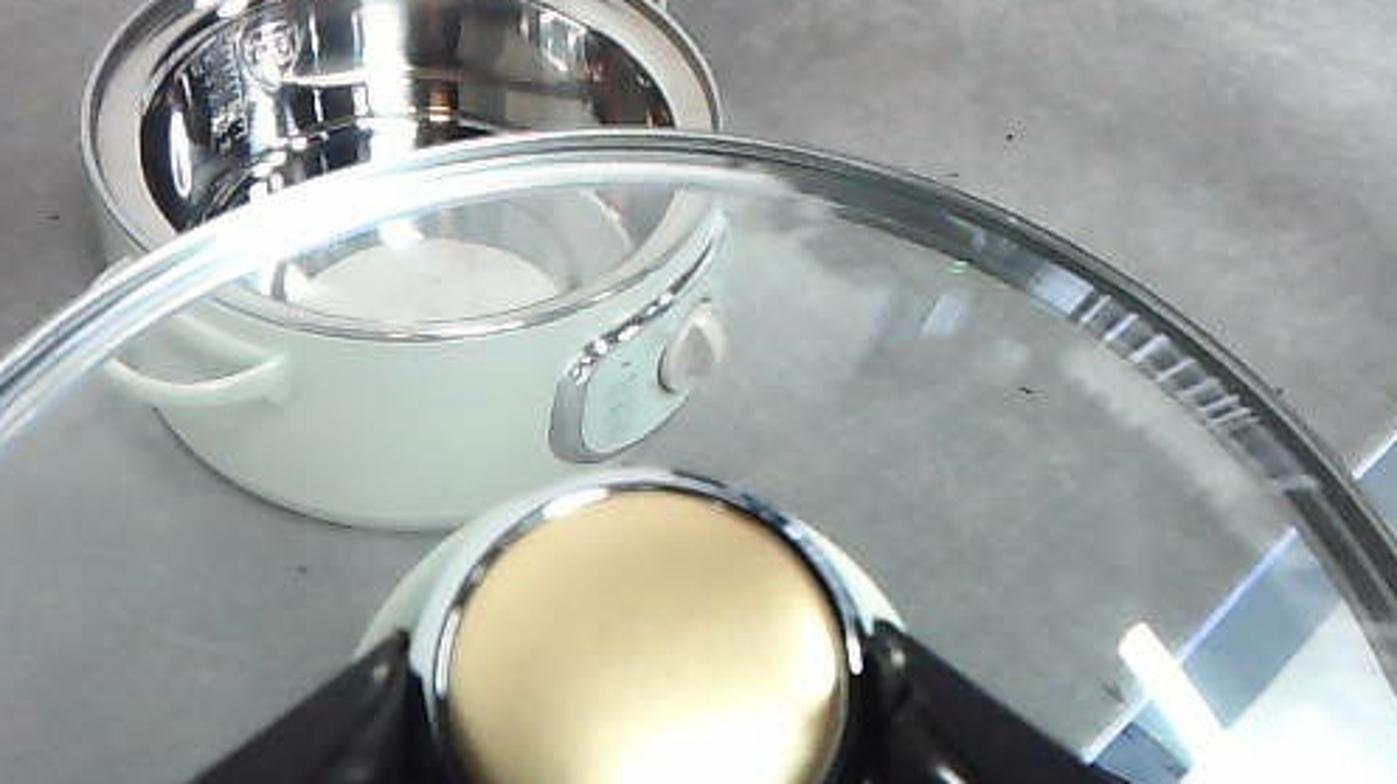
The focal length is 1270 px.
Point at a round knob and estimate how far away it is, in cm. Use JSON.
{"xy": [650, 647], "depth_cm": 11.3}
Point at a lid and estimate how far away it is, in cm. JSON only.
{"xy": [63, 616], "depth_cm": 48.4}
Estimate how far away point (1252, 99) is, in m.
0.762
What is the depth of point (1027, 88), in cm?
75.0
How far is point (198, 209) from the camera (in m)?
0.509
